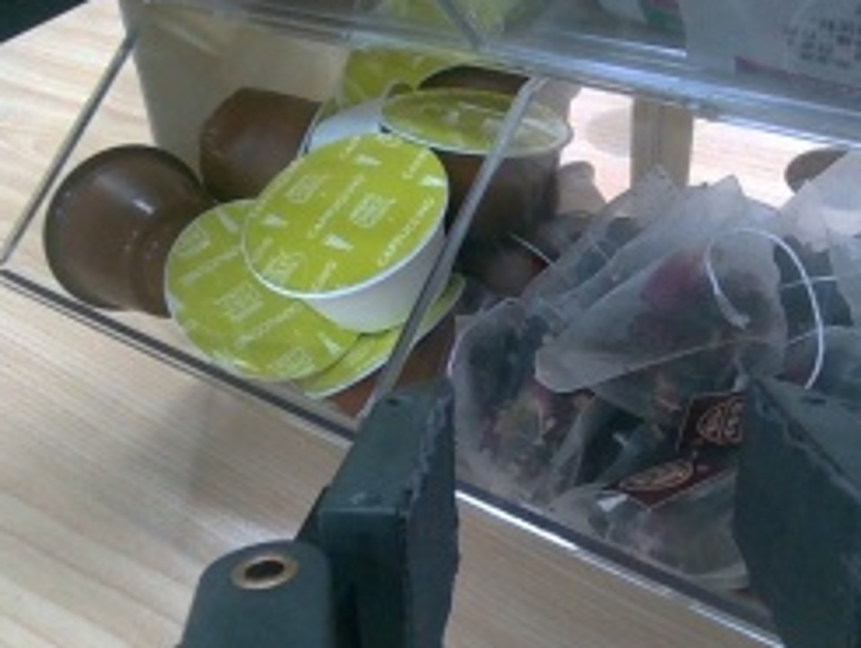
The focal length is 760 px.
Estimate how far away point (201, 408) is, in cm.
27.6
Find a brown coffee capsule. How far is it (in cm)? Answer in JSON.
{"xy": [260, 124], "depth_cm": 23.3}
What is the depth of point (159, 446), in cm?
26.6
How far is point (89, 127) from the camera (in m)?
0.220
